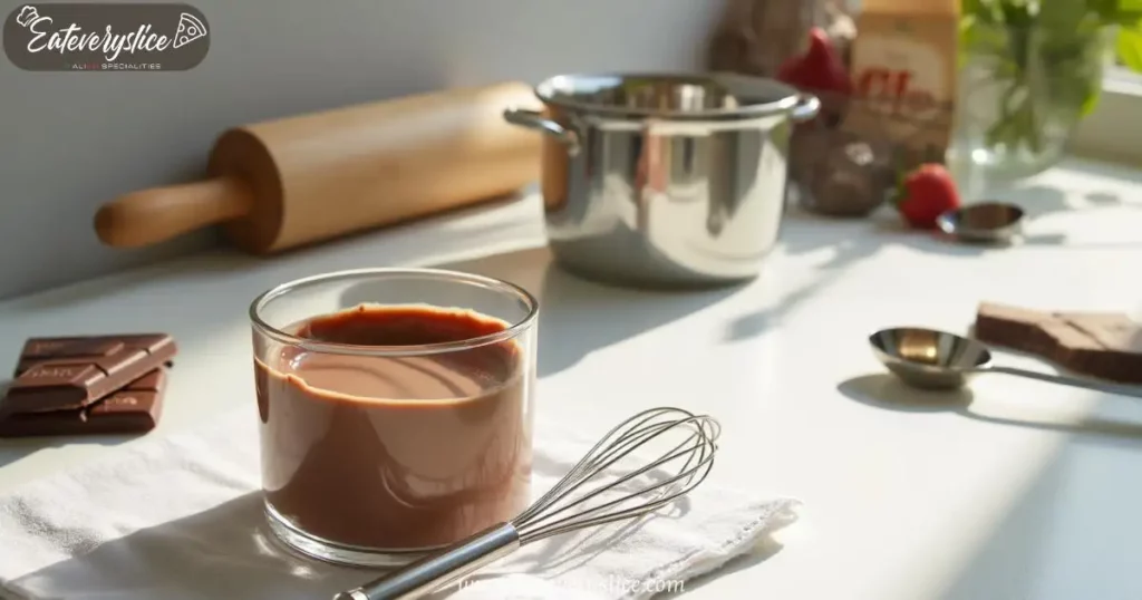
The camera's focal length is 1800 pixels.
To grasp the glass vase, the gripper must open about 3.5 inches.
To grasp the stainless steel saucepan, the gripper must open about 4.7 inches.
